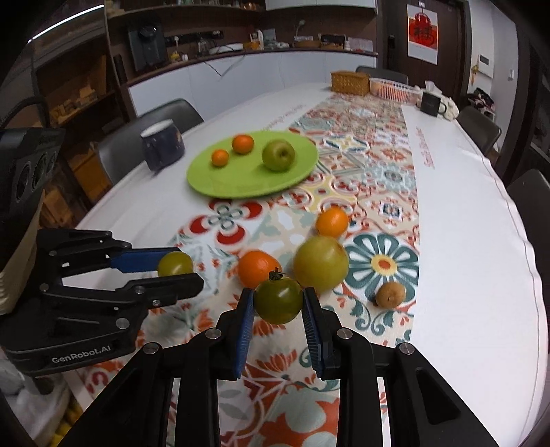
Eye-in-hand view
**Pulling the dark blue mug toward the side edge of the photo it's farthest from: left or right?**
right

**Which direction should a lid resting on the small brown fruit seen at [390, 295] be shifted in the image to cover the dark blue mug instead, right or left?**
left

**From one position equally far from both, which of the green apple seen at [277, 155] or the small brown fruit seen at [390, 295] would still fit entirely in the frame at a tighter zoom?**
the small brown fruit

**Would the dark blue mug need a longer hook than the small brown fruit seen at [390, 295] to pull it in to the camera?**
yes

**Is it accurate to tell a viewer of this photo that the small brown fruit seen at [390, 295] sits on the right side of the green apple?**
yes

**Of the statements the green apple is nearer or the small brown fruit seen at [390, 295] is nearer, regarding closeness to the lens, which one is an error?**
the green apple is nearer

